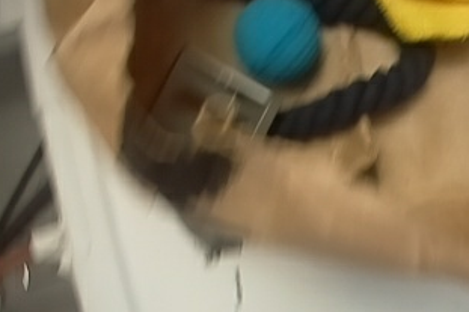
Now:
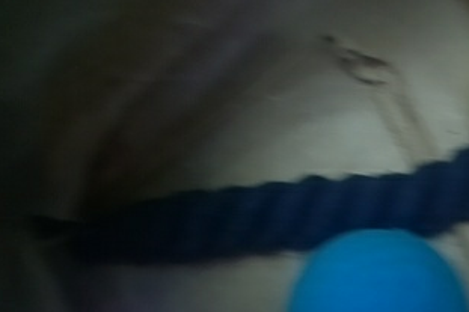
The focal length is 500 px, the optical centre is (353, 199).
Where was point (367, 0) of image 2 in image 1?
out of view
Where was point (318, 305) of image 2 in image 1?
[256, 6]
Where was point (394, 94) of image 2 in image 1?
out of view
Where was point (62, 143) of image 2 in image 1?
out of view
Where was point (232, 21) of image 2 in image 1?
out of view
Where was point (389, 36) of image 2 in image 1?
out of view
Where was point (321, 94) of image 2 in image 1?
out of view
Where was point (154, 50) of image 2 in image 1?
out of view
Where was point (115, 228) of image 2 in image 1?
out of view
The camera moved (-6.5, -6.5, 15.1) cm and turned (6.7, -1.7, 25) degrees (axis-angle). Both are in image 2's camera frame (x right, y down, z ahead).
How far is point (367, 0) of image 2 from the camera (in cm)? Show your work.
Match in image 1: out of view, so can't triangulate
Depth by eye ≈ 15.6 cm
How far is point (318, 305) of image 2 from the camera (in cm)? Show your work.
Match in image 1: (256, 6)
Lens distortion: small
Corrected for the turn = (256, 6) rotated by (-6.7, 1.7, -25) degrees = (216, 123)
Shift in y = 123 − 305 = -182 px
Pixels from centre = 123 − 199 = -76 px
Depth = (focal length × move down − pixels from centre × move ahead) / shift = (500 × (-6.5) − (-76) × 15.1) / (-182) = (-3250 − (-1147.6)) / (-182) = -2102.4 / (-182) = 11.6 cm
